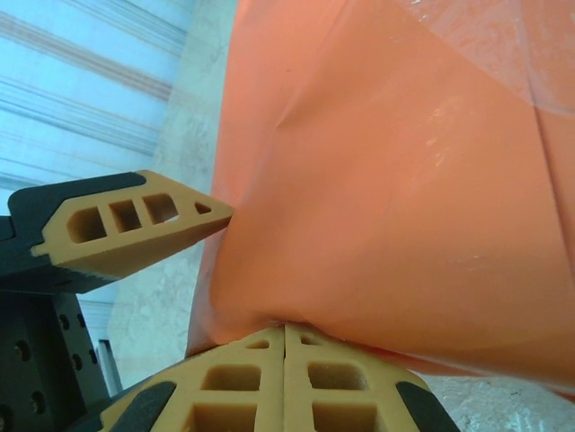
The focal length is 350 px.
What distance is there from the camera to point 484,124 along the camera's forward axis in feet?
0.214

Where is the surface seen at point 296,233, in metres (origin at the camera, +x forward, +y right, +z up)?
(0.093, 0.003, -0.005)

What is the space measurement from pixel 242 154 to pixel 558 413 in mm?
136

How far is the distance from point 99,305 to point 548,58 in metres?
0.719

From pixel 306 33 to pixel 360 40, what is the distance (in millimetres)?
46

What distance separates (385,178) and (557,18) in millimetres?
40

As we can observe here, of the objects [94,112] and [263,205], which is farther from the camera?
[94,112]

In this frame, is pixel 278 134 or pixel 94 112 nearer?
pixel 278 134

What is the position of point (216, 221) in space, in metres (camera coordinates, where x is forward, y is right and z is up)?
(0.126, -0.024, -0.003)

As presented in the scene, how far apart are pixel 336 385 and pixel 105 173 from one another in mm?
642

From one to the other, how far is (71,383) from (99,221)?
5.9cm

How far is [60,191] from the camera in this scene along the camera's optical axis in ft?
0.359

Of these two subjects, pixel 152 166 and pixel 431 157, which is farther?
pixel 152 166

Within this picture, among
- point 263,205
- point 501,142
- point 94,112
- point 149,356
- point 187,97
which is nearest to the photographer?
point 501,142

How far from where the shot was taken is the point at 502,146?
0.202ft

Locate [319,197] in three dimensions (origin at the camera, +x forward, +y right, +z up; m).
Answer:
(0.090, 0.009, 0.004)

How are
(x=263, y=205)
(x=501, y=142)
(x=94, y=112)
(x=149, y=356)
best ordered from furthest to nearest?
(x=94, y=112), (x=149, y=356), (x=263, y=205), (x=501, y=142)

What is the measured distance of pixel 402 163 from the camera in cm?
7.5

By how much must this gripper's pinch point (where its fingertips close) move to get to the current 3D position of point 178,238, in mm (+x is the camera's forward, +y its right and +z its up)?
(33, -39, 25)

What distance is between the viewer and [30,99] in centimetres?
54.6

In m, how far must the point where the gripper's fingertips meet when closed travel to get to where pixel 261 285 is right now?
0.016

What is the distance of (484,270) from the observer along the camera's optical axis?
0.194ft

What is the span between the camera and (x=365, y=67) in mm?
88

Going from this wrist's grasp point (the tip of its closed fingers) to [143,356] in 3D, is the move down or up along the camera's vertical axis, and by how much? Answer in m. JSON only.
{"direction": "down", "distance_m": 0.138}

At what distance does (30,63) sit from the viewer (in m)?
0.539

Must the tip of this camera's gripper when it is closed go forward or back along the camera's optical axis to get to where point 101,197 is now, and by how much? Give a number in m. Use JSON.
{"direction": "forward", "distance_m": 0.020}

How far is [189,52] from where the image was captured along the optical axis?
570mm
